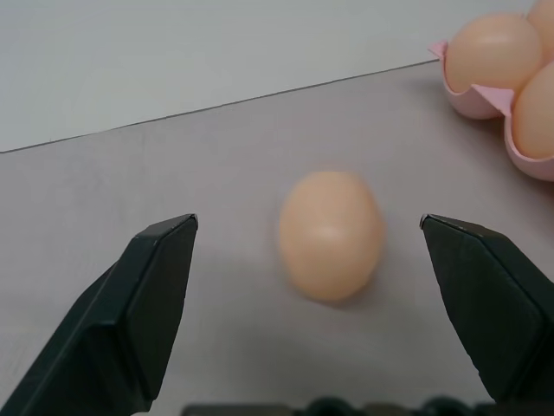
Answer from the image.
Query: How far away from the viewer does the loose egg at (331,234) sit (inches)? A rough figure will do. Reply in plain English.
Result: From where the picture was taken, the loose egg at (331,234) is about 5 in away.
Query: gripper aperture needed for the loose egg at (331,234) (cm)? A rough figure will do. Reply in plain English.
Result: The loose egg at (331,234) is roughly 4 cm across.
